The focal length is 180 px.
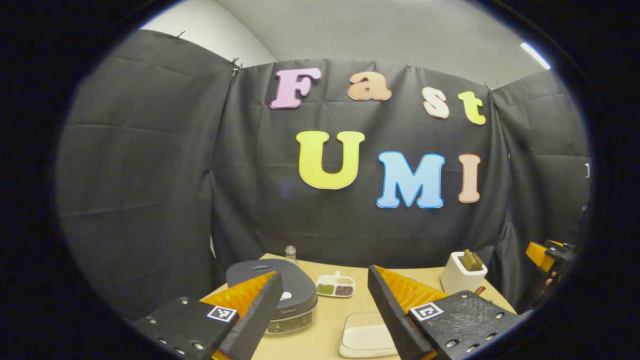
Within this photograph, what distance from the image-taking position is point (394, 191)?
0.916 m

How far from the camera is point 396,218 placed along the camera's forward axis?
0.918 m

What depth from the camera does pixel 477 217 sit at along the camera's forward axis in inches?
32.83

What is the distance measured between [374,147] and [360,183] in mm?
237

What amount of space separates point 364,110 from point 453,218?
92.2 centimetres

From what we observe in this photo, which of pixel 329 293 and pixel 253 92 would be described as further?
pixel 253 92

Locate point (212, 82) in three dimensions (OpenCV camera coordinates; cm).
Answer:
(-81.2, -83.6, 97.8)

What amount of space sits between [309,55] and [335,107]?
268.5cm

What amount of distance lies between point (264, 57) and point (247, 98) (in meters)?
2.346

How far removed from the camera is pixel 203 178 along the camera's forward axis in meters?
1.021

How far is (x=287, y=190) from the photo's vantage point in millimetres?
1032

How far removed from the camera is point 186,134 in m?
0.865

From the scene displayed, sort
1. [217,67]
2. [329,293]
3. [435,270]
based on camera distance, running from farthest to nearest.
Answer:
1. [217,67]
2. [435,270]
3. [329,293]

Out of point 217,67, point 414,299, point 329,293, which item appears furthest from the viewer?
point 217,67

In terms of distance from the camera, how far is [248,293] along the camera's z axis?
4.27 inches

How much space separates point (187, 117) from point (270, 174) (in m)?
0.715

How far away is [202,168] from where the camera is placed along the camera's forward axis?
100.5 cm

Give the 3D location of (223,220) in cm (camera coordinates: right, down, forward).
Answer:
(-66.8, 31.1, 109.6)

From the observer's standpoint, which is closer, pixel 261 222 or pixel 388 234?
pixel 388 234

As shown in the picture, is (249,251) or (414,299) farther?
(249,251)

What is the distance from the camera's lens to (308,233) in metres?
1.006

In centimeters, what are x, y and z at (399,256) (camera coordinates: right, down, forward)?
(47.3, 52.2, 91.5)

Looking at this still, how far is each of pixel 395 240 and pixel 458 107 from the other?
1.061 metres
